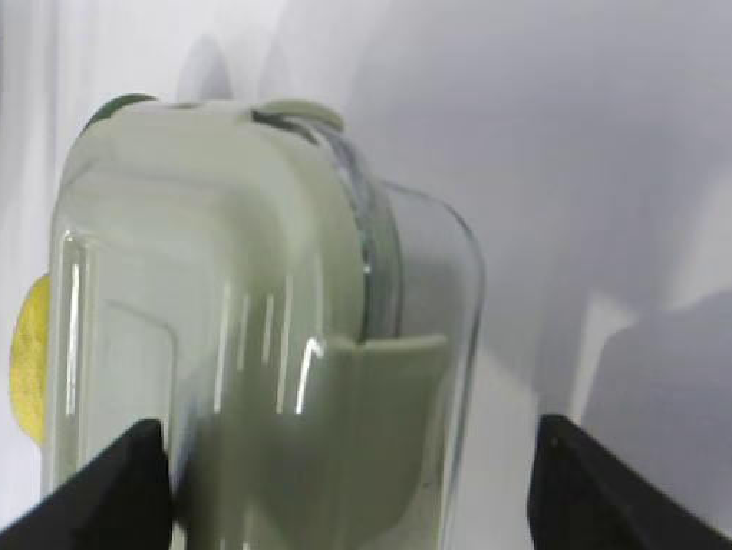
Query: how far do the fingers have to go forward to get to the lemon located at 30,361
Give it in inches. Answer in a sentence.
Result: The forward offset of the lemon located at 30,361 from the gripper's fingertips along the tool axis is 4.3 inches.
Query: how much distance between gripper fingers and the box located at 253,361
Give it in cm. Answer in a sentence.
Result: The gap between the jaw tips and the box located at 253,361 is about 3.1 centimetres.
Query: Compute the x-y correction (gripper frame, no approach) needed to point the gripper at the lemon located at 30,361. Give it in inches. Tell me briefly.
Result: Move the gripper 4.0 inches left and 1.4 inches down.
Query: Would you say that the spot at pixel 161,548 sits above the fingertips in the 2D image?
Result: No.
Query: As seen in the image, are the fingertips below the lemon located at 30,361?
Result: Yes.
